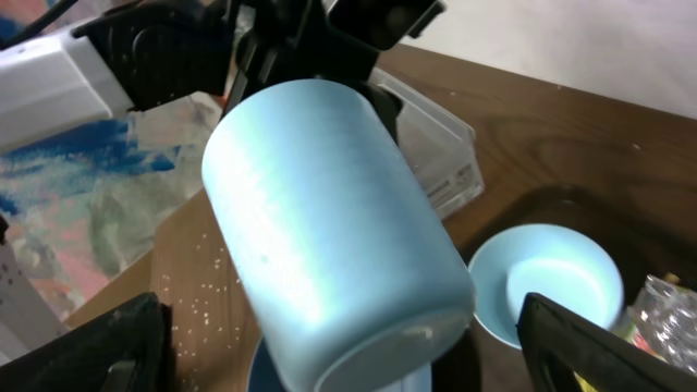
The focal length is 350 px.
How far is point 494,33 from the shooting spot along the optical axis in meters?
0.55

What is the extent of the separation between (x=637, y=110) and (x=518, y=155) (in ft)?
0.44

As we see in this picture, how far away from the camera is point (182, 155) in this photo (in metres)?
0.91

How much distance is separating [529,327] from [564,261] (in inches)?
12.10

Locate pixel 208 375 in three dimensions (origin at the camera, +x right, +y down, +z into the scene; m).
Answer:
(-0.199, 0.263, 0.510)

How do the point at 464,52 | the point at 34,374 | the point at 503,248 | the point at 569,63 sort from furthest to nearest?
the point at 464,52
the point at 569,63
the point at 503,248
the point at 34,374

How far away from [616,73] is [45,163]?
109.6cm

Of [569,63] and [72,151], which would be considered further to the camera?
[72,151]

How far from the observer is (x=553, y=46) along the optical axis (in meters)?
0.47

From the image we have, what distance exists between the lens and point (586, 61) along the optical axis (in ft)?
1.44

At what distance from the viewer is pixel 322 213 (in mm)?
91

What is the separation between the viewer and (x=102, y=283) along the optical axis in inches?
39.44

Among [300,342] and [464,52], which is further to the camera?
[464,52]

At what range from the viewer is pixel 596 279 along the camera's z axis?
0.999ft

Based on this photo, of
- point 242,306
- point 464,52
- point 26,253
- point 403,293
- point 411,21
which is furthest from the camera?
point 26,253

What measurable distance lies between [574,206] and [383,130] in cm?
34.4

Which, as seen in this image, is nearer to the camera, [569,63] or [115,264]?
[569,63]

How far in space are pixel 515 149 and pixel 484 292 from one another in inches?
8.61

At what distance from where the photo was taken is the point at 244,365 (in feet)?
1.60

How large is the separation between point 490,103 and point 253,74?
47.3 centimetres

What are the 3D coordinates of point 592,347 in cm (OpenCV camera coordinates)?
(4.7, 2.9, 6.6)

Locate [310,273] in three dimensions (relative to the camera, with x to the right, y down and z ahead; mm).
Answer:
(-8, 20, 87)

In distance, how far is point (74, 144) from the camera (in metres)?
0.81
